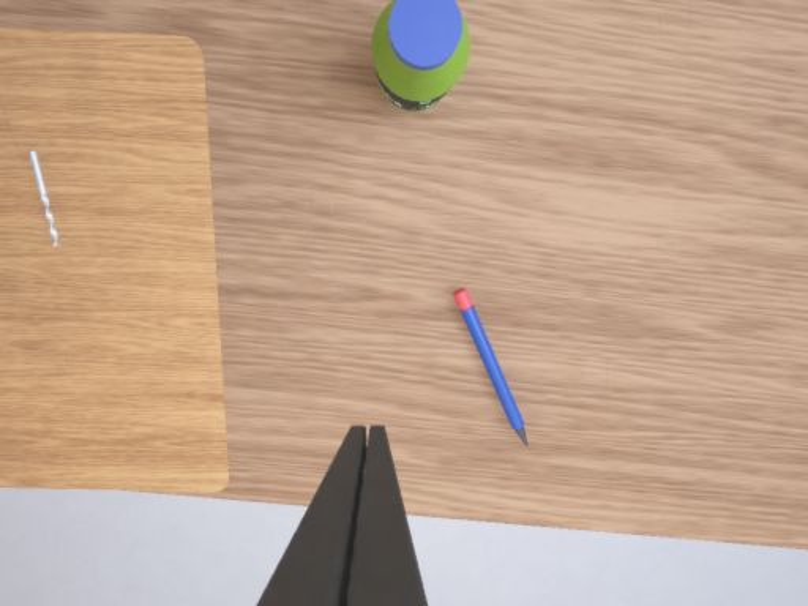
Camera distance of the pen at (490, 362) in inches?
15.6 in.

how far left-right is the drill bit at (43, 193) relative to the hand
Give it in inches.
9.3 in left.

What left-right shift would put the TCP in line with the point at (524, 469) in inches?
4.2 in right.

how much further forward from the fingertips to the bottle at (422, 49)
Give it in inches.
4.9 in.

